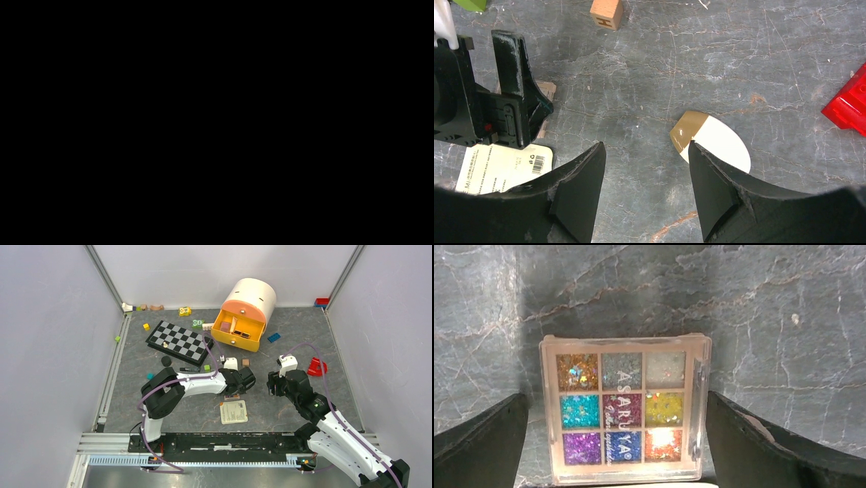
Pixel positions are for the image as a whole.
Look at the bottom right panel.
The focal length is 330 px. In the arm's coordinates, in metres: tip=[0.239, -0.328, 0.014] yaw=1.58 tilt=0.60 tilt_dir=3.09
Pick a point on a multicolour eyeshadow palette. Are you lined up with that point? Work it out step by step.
Multicolour eyeshadow palette: at (625, 409)
Going straight down, the gripper lands at: (614, 401)
Error right in the picture ≈ 0.003 m
Error up in the picture ≈ 0.004 m
Picture right, in the arm's axes = (cos(yaw), sin(yaw)) = (cos(1.58), sin(1.58)) = (-0.009, 1.000)
Picture up, in the arm's axes = (-sin(yaw), cos(yaw)) = (-1.000, -0.009)
Move = error right × picture right + error up × picture up = 0.003 × (-0.009, 1.000) + 0.004 × (-1.000, -0.009) = (-0.004, 0.003) m
New position = tip + move = (0.239, -0.328) + (-0.004, 0.003) = (0.235, -0.325) m
Length of the move = √((-0.004)² + 0.003²) = 0.005 m
Lined up (within 0.02 m)? 0.005 < 0.02, so yes
